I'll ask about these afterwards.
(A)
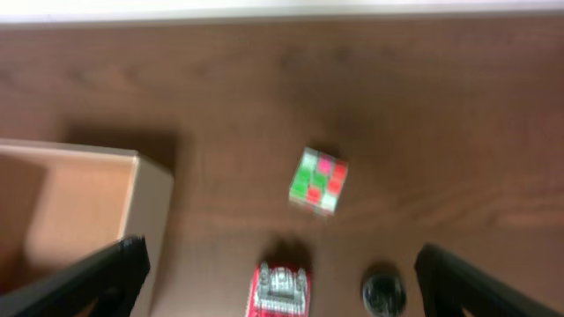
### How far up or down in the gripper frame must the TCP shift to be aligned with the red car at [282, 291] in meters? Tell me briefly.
0.183 meters down relative to the gripper axis.

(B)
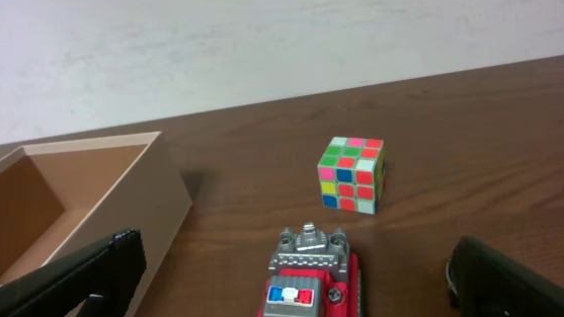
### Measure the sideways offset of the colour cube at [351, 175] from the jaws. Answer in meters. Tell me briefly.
Approximately 0.053 meters right.

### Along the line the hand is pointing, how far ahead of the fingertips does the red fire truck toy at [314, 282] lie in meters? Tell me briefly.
0.063 meters.

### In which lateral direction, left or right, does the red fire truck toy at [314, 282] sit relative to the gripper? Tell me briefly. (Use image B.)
The answer is right.

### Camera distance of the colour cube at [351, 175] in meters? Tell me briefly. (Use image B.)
Roughly 0.311 meters from the viewpoint.

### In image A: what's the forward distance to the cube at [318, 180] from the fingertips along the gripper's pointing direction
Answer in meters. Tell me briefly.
Around 0.224 meters forward.

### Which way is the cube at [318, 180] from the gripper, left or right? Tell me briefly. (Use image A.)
Right, that's it.

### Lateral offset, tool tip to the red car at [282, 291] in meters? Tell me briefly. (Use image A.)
Probably 0.002 meters right.

